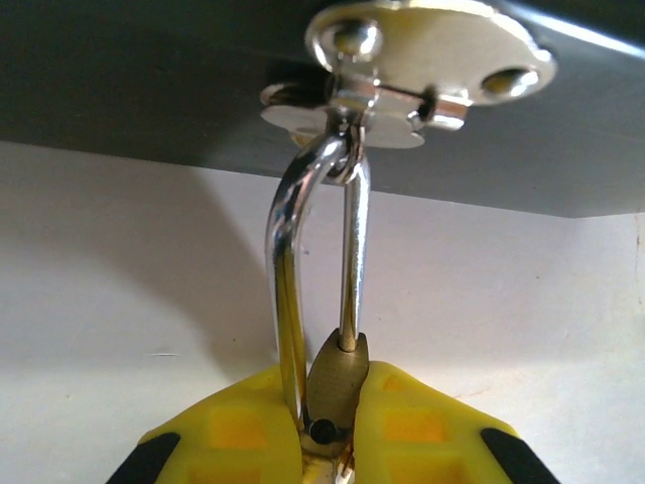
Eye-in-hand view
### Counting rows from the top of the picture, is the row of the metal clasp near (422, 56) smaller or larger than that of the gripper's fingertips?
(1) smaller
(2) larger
(1) smaller

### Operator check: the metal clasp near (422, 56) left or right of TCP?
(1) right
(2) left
(1) right

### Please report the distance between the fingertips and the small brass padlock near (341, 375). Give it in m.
0.011 m.

